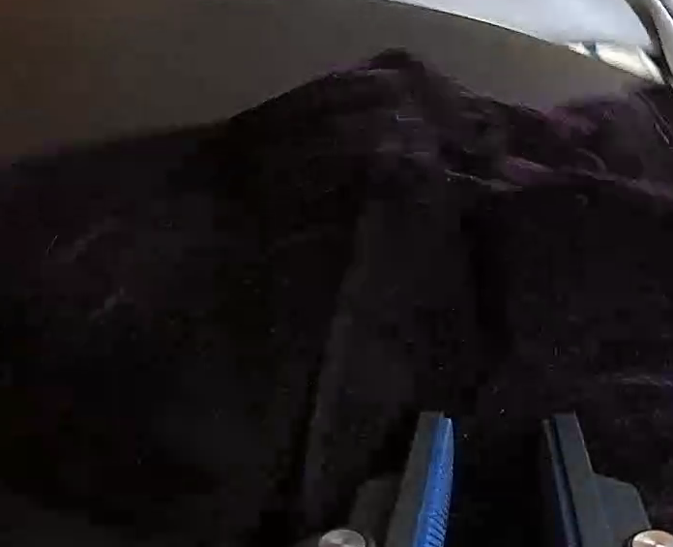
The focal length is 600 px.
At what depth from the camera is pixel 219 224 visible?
6.36 inches

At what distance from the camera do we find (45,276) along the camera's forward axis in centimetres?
15.3

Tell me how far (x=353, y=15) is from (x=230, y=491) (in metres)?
0.22

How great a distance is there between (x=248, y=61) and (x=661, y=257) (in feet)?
0.57

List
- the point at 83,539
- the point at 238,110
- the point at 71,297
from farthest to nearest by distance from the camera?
the point at 238,110, the point at 71,297, the point at 83,539

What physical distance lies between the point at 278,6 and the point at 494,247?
181 millimetres

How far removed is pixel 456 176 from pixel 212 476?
98mm

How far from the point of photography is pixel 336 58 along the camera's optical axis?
237 millimetres

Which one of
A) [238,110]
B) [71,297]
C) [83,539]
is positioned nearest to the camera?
[83,539]

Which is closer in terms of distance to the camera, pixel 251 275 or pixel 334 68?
pixel 251 275

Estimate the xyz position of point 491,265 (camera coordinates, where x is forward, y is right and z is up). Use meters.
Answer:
(0.140, 0.037, 0.002)

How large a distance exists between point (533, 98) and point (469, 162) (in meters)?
0.10

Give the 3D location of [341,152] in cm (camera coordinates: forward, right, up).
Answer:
(16.4, 0.1, 3.3)

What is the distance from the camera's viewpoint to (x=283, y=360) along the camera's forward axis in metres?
0.13

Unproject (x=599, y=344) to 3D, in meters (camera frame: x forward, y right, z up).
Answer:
(0.128, 0.060, -0.017)

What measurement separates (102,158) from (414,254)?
112 millimetres

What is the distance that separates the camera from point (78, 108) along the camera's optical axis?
206mm

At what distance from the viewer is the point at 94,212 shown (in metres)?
0.17

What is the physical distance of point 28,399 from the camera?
0.13 m

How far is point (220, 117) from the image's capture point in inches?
8.19

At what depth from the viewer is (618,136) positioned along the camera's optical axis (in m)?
0.18

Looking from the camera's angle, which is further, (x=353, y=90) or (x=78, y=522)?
(x=353, y=90)

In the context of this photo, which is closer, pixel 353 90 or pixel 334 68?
pixel 353 90
